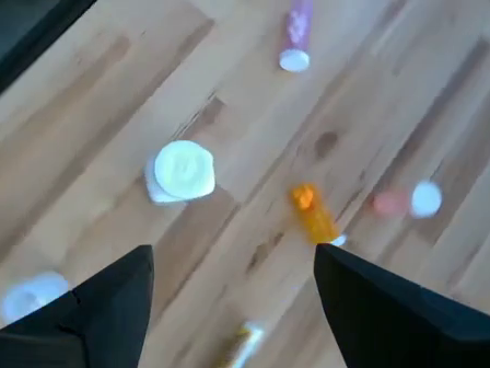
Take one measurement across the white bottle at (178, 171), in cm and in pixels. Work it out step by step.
Physical span ≈ 4.1 cm
Edges: (176, 140), (181, 200)
Apparent span = √((181 − 176)² + (200 − 140)²) = 60 px
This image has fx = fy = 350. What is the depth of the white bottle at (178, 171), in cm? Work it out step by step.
Distance from the camera = focal length × physical span / apparent span = 350 × 4.1 / 60 = 23.9 cm
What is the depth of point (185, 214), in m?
0.32
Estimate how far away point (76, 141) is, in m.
0.31
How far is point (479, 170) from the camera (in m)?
0.37
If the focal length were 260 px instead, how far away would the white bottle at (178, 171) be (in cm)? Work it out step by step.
Distance from the camera = focal length × physical span / apparent span = 260 × 4.1 / 60 = 17.8 cm
